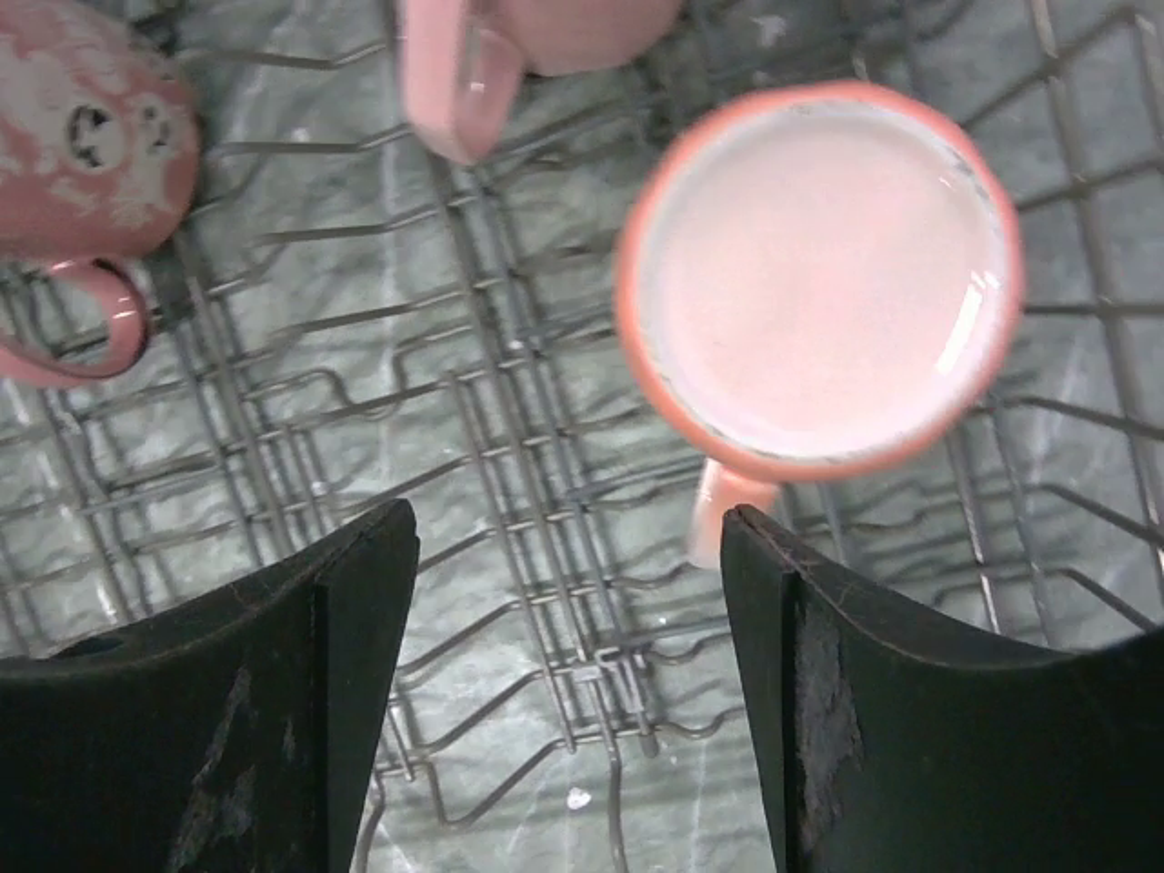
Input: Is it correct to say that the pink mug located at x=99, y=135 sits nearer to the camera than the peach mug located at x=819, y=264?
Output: no
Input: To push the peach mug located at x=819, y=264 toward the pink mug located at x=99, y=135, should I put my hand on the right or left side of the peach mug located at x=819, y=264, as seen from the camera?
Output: right
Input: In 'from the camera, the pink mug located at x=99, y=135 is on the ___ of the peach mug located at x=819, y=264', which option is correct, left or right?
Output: left
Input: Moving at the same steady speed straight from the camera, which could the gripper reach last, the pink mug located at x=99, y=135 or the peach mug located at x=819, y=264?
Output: the pink mug
